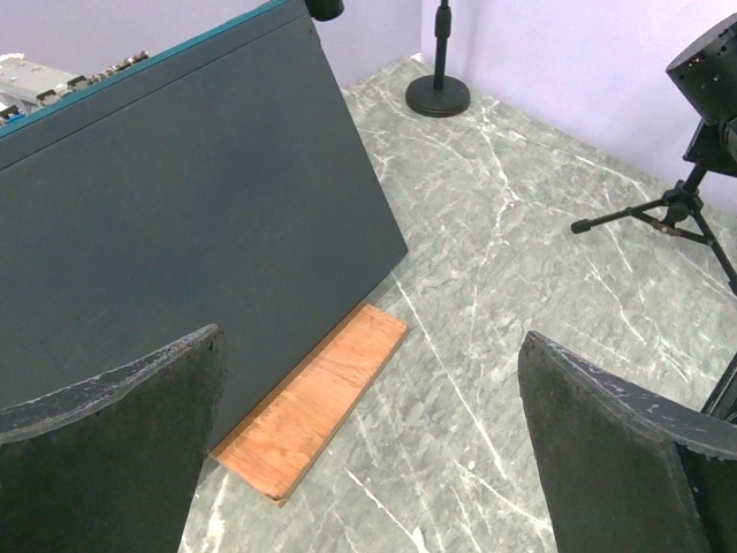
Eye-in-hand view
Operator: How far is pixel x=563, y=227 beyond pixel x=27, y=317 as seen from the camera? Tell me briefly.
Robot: Around 30.5 cm deeper.
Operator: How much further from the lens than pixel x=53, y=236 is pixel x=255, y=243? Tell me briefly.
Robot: Just about 10.4 cm.
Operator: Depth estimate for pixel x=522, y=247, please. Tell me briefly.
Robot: Roughly 62.6 cm from the viewpoint.
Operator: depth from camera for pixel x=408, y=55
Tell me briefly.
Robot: I'd say 94.3 cm.
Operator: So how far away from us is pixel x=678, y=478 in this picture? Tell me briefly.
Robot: 6.8 cm or so.
